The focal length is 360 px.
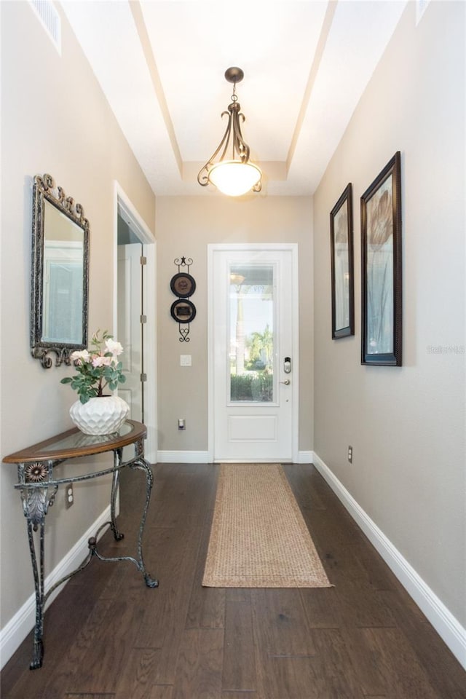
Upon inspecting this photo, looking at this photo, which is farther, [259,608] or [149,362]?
[149,362]

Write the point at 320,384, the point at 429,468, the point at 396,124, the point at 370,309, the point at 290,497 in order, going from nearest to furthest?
the point at 429,468
the point at 396,124
the point at 370,309
the point at 290,497
the point at 320,384

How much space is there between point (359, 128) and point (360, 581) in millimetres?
2676

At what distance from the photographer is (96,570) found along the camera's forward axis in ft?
6.23

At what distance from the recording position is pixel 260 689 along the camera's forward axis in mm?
1230

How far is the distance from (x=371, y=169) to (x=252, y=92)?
106cm

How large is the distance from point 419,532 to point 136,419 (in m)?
2.72

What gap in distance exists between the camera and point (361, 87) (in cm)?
225

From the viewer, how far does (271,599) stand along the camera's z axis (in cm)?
168

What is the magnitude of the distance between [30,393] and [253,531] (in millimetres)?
1580

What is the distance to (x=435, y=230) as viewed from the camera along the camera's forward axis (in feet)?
4.98

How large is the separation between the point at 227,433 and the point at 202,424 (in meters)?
0.27

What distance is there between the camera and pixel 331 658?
1349 millimetres

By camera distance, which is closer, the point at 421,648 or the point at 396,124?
the point at 421,648

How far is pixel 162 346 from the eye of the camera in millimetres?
3699

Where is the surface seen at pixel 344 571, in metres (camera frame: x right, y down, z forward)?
(0.58, 1.16, 1.88)

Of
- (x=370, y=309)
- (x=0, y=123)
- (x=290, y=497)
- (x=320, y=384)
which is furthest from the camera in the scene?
(x=320, y=384)

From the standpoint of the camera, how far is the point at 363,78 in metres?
2.18

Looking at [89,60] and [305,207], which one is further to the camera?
[305,207]

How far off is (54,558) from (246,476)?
1.86 m

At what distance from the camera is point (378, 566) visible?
6.30 feet

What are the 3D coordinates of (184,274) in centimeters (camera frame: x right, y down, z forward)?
(-49, -76, 368)

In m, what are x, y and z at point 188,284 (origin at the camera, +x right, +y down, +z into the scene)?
(-0.45, -0.66, 3.67)
